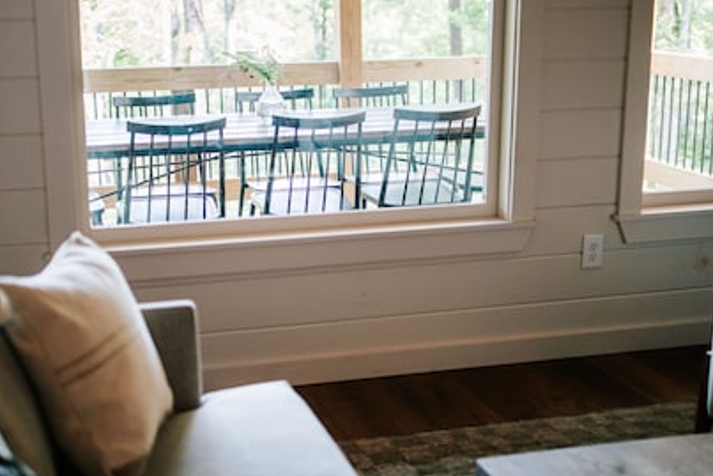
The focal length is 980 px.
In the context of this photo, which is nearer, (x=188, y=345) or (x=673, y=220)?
(x=188, y=345)

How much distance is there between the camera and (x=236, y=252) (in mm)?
3394

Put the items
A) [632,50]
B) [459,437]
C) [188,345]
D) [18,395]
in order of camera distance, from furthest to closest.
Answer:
1. [632,50]
2. [459,437]
3. [188,345]
4. [18,395]

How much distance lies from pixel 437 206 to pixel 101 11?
1.40 metres

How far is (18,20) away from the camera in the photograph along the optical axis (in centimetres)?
302

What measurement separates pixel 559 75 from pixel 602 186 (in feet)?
1.52

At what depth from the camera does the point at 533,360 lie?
3.83 m

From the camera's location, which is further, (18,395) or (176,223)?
(176,223)

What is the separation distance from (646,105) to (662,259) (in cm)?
62

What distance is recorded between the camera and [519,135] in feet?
11.9

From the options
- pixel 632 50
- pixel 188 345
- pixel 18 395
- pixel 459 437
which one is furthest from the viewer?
pixel 632 50

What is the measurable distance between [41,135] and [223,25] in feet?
2.40

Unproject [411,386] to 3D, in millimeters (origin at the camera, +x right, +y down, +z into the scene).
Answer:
(196, 535, 3558)

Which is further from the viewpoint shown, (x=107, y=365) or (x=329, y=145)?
(x=329, y=145)

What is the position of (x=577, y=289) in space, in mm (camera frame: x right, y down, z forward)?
(847, 198, 3851)

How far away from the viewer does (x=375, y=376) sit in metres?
3.64

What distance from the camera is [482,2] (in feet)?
11.8

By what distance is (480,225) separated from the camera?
3.64m

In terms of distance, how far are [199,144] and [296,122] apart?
1.18 feet

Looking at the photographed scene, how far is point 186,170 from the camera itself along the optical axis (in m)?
3.40

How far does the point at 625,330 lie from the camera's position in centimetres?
394

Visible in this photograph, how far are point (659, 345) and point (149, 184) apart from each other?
210 centimetres

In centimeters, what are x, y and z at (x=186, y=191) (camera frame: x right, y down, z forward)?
(-59, -16, 341)
